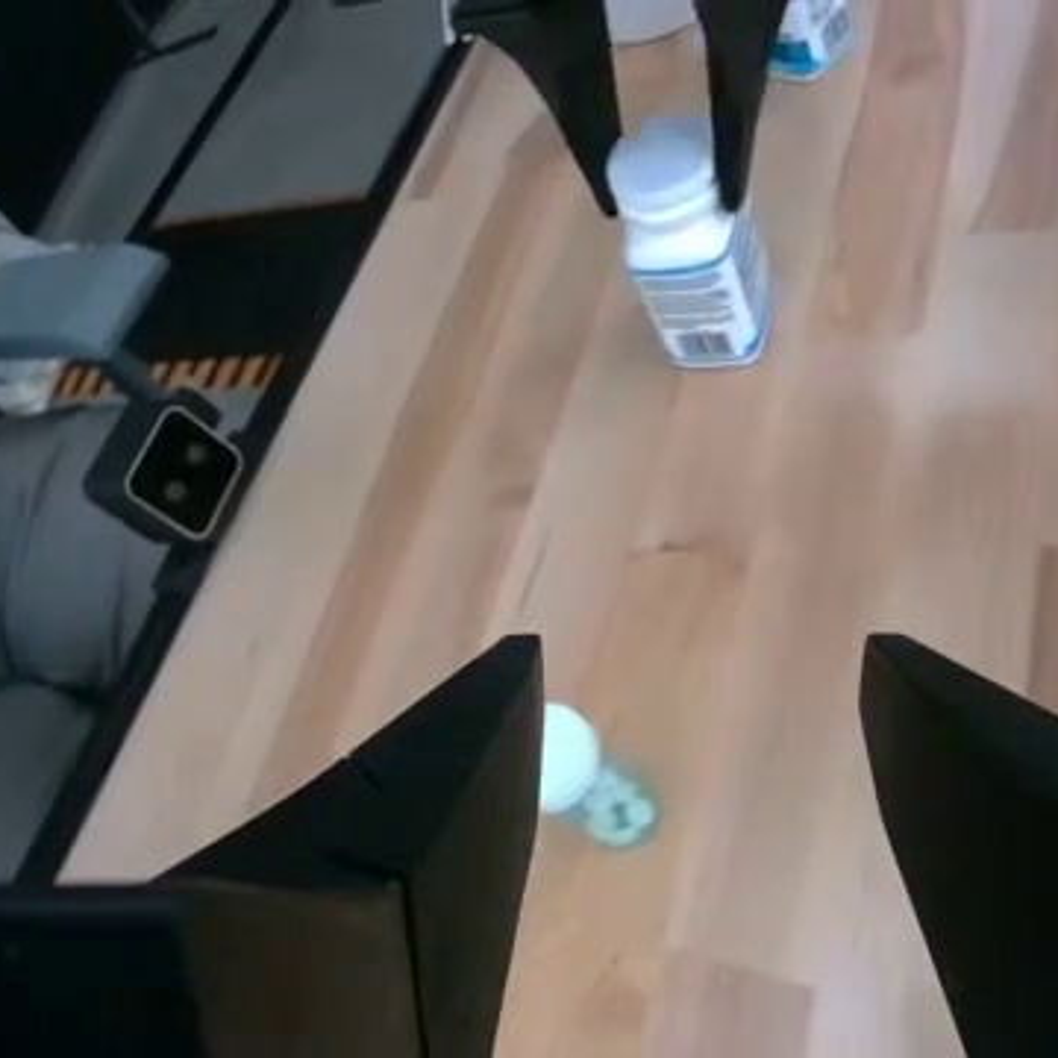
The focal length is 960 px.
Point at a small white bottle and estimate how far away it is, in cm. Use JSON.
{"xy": [695, 251], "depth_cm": 31.4}
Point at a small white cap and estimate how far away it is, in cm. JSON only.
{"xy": [571, 745], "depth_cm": 24.0}
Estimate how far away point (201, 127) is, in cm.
264.8
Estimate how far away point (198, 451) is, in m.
0.40
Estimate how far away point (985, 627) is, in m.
0.28
